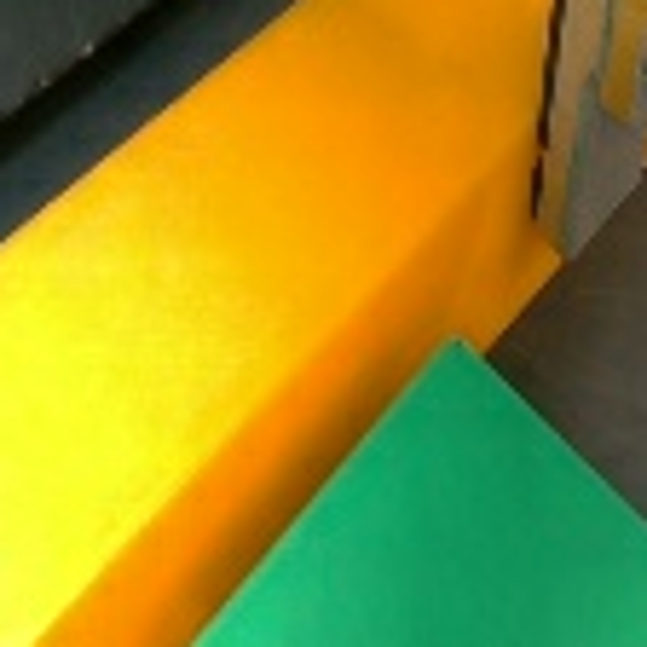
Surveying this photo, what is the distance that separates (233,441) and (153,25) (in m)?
0.107

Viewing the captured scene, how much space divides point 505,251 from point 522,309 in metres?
0.023

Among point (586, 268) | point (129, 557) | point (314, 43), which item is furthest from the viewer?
point (586, 268)

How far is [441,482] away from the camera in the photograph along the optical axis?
0.107 meters

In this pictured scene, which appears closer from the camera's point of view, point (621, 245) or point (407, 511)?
point (407, 511)

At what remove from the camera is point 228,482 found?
0.351ft

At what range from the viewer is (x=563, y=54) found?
10.9cm

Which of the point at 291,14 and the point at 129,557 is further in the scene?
the point at 291,14

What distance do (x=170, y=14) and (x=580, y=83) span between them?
10.9cm

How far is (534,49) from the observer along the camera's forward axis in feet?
0.418

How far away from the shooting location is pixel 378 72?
12.8 cm

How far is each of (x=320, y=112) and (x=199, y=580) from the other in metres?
0.049

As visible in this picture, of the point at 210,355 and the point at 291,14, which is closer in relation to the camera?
the point at 210,355

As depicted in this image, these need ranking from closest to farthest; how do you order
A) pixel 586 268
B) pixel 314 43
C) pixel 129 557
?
pixel 129 557
pixel 314 43
pixel 586 268

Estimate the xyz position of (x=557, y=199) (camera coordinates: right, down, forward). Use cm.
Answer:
(3.3, -1.3, 12.5)

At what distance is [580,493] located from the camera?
10.5 cm

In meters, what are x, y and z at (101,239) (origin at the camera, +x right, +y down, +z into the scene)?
(-0.028, -0.008, 0.118)

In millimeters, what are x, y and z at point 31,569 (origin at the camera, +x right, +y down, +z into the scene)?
(-30, 19, 98)

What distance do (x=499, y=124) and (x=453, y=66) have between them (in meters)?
0.011

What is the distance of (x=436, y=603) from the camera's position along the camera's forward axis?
101mm

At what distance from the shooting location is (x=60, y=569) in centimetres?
9.7

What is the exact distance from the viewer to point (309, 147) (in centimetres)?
12.2

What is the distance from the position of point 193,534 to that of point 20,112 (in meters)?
0.100
